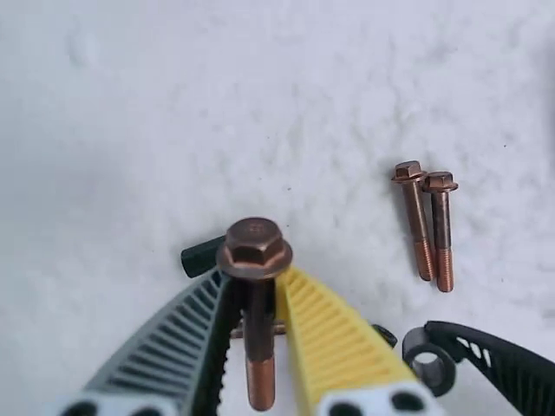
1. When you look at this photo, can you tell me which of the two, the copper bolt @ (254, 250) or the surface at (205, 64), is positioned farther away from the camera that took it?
the surface at (205, 64)
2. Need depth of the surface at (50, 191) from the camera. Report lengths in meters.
around 0.245 m
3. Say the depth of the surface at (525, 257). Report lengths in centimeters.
around 23.9 cm
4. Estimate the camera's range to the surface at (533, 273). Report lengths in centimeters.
around 24.1 cm
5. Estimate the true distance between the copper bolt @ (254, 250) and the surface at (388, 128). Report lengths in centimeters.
around 15.3 cm
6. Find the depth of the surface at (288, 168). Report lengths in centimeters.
around 23.5 cm
